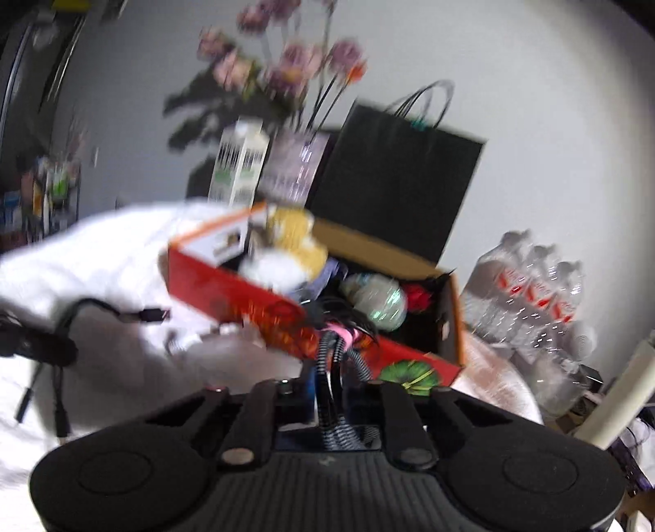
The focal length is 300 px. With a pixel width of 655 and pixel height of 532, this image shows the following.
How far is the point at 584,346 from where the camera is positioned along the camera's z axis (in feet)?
1.389

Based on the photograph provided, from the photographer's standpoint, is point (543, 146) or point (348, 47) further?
point (543, 146)

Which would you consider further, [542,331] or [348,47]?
[542,331]

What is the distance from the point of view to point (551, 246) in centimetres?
46.3

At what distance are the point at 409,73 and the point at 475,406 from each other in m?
0.641

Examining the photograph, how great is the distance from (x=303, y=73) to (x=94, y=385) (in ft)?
1.663

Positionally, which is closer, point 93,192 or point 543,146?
point 543,146

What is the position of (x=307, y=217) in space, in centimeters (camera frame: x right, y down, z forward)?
(-3.0, -10.1, 39.1)

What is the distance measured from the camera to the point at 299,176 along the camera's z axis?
543 mm

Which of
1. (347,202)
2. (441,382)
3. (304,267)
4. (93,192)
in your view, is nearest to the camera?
(441,382)

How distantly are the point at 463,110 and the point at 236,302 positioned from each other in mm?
532

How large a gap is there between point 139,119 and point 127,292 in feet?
3.309

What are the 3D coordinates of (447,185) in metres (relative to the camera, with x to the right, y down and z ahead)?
(0.187, -0.173, 0.436)

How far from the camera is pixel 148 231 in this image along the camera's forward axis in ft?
1.265

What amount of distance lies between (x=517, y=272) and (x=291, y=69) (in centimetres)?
53.1

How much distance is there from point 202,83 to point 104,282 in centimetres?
74.7

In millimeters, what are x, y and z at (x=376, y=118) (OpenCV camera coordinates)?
(81, -309, 465)

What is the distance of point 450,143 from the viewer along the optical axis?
420 mm

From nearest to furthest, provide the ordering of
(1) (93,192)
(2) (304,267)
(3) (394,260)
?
(2) (304,267) < (3) (394,260) < (1) (93,192)

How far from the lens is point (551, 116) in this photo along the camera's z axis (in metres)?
0.389

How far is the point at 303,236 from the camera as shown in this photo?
1.239 feet

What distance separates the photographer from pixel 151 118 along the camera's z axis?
0.826 metres

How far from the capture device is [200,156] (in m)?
0.773
